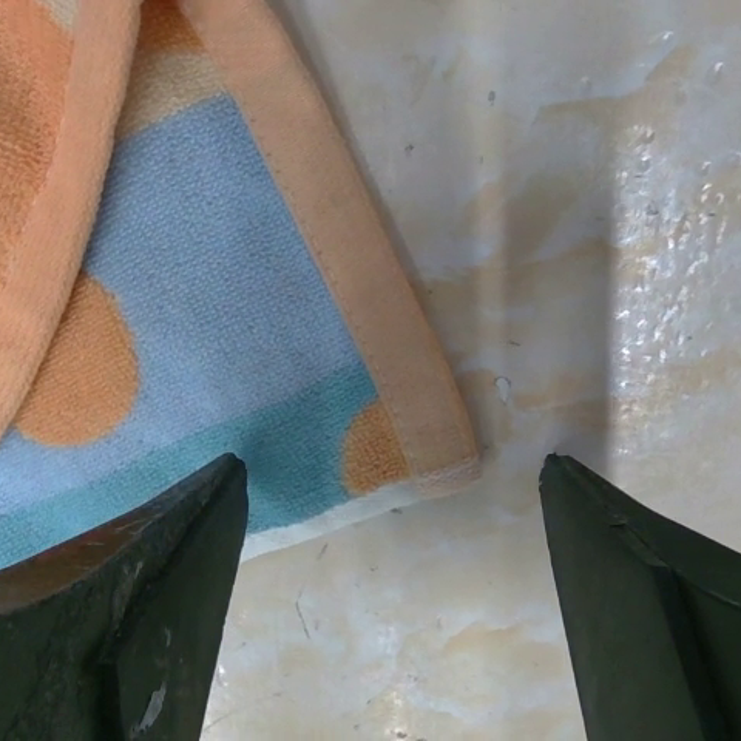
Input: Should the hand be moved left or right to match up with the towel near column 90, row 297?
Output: left
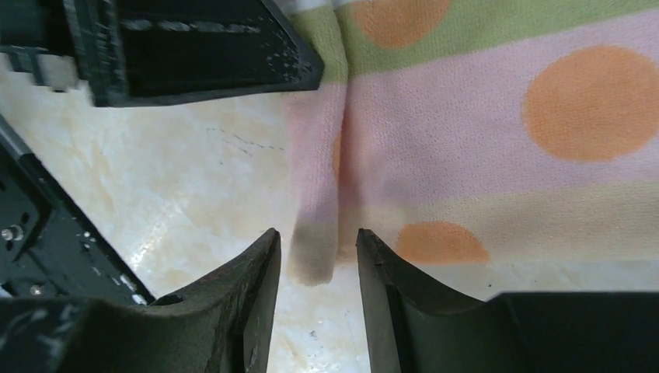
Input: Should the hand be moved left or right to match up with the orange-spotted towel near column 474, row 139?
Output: right
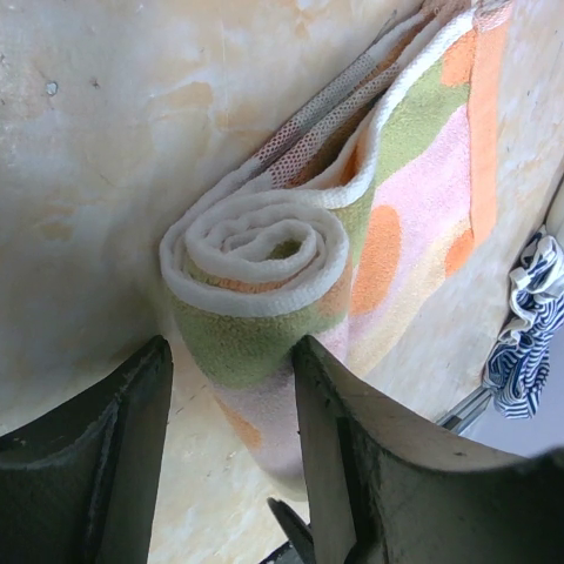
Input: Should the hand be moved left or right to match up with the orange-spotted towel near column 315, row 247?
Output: right
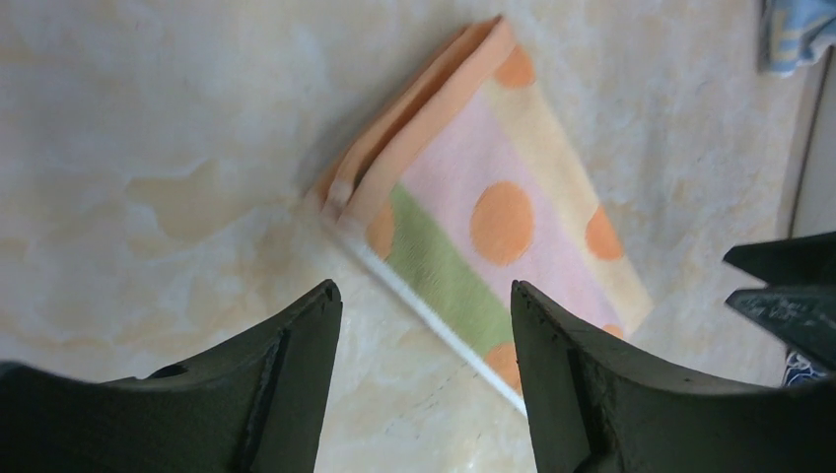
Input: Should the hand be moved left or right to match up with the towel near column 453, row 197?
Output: right
